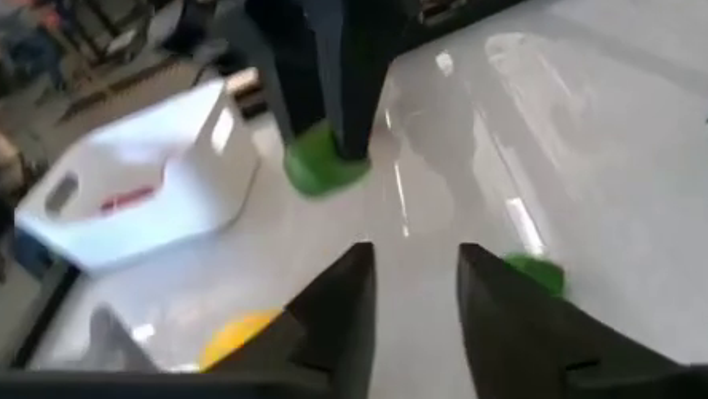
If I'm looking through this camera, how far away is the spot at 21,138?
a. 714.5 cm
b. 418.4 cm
b
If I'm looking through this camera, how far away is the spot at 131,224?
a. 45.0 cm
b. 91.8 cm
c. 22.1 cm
a
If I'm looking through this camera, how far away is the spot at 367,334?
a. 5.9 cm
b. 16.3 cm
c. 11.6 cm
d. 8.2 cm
d
